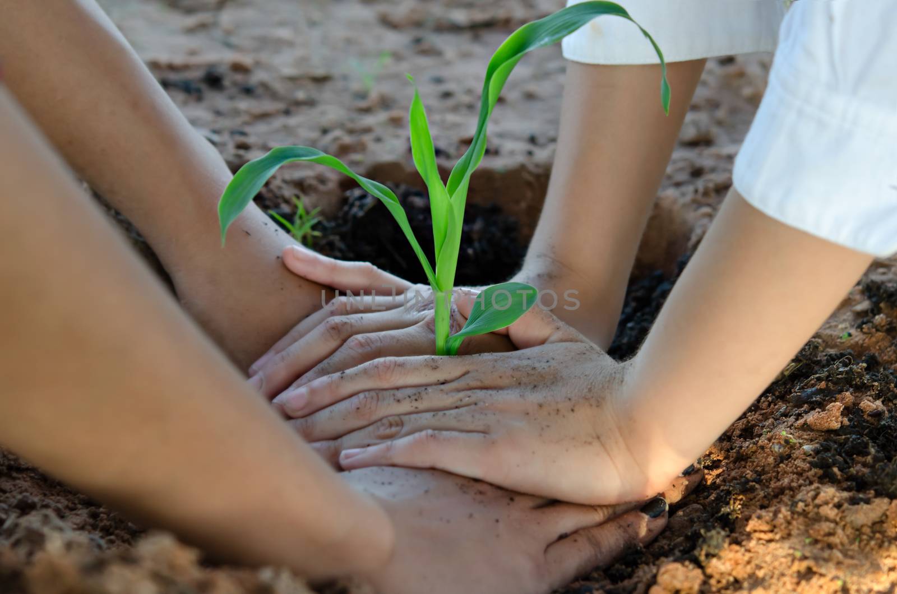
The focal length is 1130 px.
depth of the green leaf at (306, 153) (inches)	18
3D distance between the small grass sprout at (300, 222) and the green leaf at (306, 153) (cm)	18
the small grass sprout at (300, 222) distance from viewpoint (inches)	25
